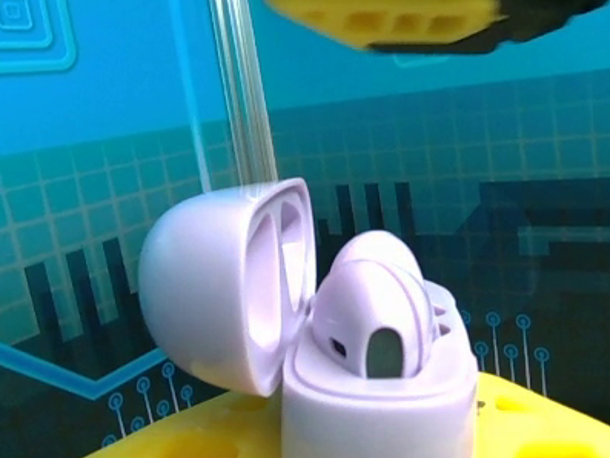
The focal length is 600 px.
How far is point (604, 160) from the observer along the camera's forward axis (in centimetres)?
57.8

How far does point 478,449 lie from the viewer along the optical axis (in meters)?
0.064

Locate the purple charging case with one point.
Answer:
(381, 437)

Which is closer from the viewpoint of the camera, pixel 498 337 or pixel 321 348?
pixel 321 348

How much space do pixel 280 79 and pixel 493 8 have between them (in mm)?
656

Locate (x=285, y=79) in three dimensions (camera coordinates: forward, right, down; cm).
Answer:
(78.0, -2.5, -19.6)

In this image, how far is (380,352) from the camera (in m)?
0.056

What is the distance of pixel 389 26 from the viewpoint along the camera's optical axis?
0.160 m

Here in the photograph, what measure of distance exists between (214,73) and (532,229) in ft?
1.475

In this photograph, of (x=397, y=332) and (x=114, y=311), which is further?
(x=114, y=311)

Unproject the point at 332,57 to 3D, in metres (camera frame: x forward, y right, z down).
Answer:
(0.732, 0.035, -0.213)

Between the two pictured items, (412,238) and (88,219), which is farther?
(412,238)

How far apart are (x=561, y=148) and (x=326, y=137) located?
296 mm

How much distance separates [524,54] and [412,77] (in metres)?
0.133

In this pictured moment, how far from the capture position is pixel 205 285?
0.214ft

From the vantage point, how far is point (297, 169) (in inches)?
31.79

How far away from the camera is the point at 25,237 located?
603 millimetres

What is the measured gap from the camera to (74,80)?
2.095 feet
